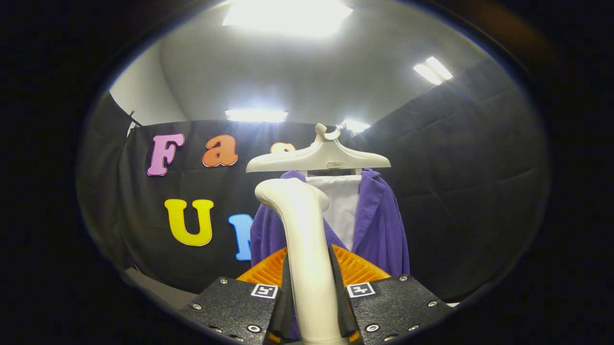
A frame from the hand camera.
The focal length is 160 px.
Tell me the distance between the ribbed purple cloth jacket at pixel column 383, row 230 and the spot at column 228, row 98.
100.1 in
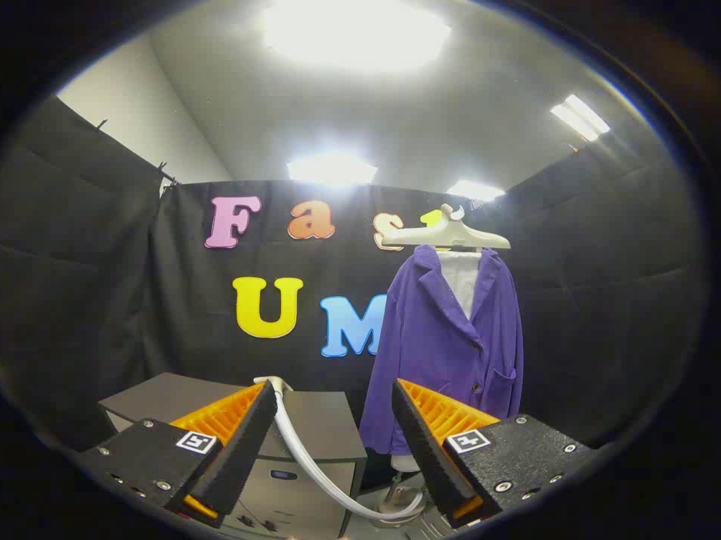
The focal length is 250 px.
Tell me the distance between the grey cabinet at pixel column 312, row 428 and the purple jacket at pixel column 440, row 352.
13.1 in
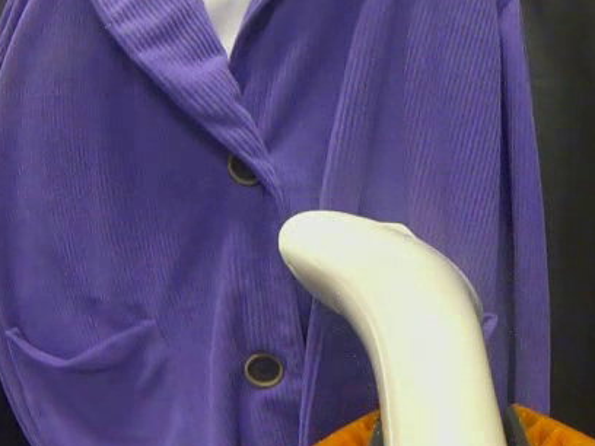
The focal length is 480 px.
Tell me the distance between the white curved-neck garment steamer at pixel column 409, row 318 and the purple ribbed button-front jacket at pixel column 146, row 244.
7.3 in
